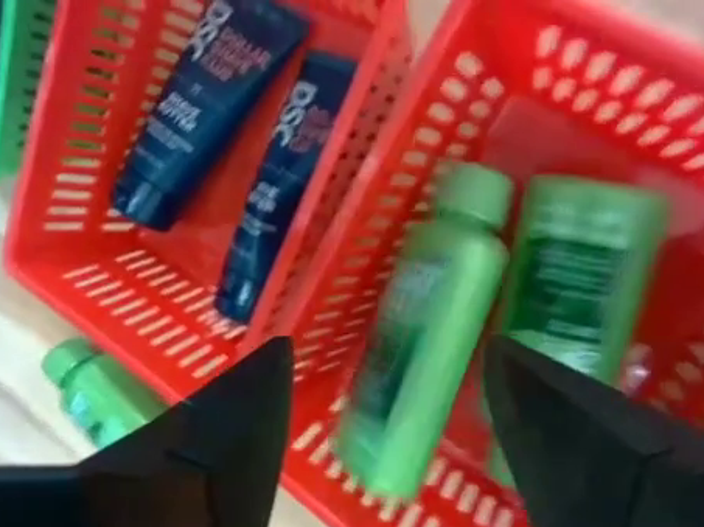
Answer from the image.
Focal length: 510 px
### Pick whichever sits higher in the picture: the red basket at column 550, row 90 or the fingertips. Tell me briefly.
In the picture, the red basket at column 550, row 90 appears higher than the fingertips.

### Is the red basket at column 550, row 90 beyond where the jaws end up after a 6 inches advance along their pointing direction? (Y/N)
N

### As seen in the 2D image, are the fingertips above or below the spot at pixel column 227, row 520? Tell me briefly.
The fingertips appear above the spot at pixel column 227, row 520 in the 2D image.

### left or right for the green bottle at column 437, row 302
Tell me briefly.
Pretty sure it's right.

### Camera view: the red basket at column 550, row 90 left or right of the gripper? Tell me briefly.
My answer: right.

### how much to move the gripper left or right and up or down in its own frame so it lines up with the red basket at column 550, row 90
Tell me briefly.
It's 2.0 inches to the right and 2.2 inches up.

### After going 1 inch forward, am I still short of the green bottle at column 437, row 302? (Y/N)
Y

